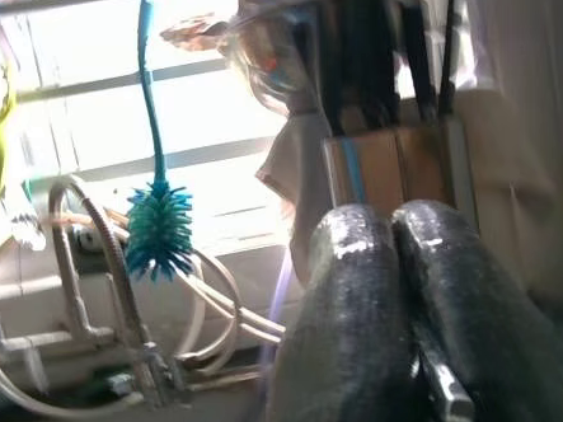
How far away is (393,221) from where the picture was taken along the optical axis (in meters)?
0.085

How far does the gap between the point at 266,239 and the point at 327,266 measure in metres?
0.533

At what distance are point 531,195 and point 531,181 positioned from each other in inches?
0.54

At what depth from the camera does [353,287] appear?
65 mm

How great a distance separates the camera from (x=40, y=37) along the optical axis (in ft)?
1.997

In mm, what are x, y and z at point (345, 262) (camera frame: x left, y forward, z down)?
(-9, 69, 7)

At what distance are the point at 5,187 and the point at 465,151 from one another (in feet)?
1.518

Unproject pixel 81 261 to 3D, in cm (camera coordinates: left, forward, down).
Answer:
(23.1, 61.0, 5.8)

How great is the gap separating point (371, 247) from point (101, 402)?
56.3 centimetres

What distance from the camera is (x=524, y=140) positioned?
1.516 ft

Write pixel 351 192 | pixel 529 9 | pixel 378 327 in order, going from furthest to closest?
pixel 529 9
pixel 351 192
pixel 378 327

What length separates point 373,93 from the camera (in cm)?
41.2

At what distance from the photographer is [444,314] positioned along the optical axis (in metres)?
0.061

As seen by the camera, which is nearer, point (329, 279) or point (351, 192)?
point (329, 279)

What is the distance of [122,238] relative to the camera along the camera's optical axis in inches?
18.17

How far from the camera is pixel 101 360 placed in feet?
1.965

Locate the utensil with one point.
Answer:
(446, 397)

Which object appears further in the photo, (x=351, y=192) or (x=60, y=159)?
(x=60, y=159)
